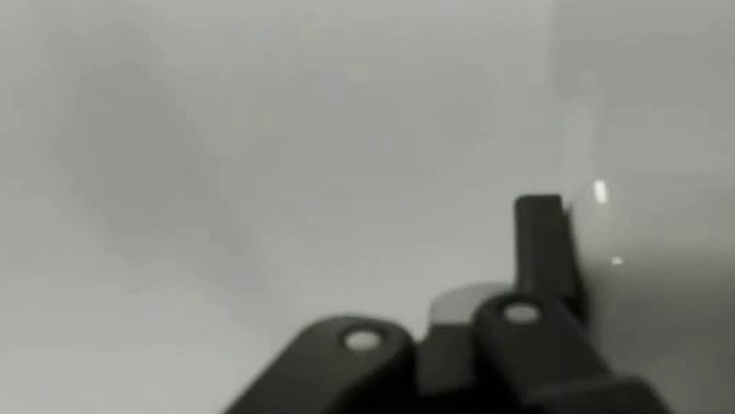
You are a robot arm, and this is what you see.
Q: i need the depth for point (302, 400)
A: 11.0 centimetres.
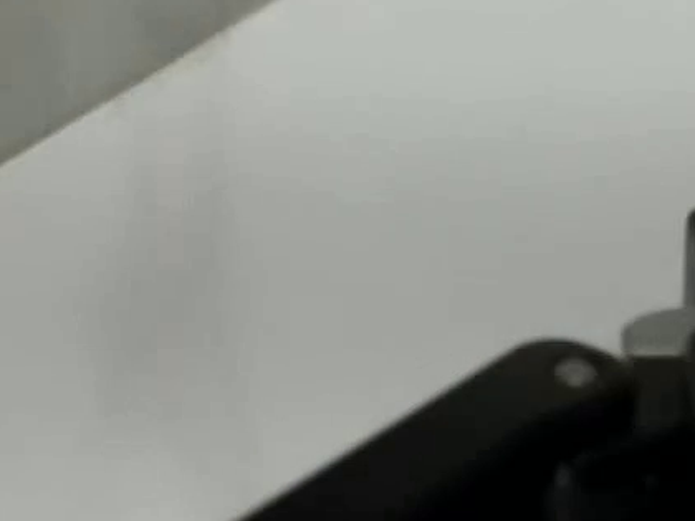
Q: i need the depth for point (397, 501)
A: 10.3 centimetres.
